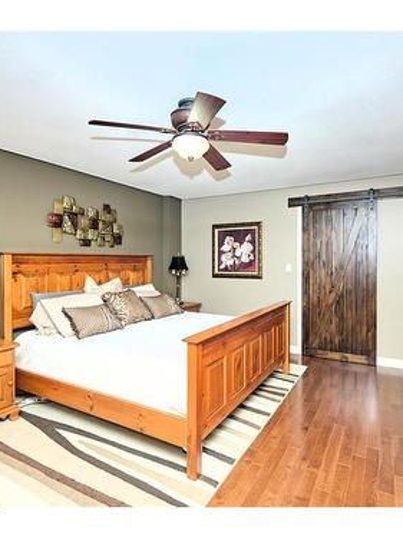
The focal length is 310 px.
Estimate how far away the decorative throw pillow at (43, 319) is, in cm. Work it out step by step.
Edges: (37, 302), (52, 334)
True size ≈ 33.3 cm
Size in pixels = √((52 − 37)² + (334 − 302)²) = 35 px
Distance = focal length × true size / size in pixels = 310 × 33.3 / 35 = 294.9 cm
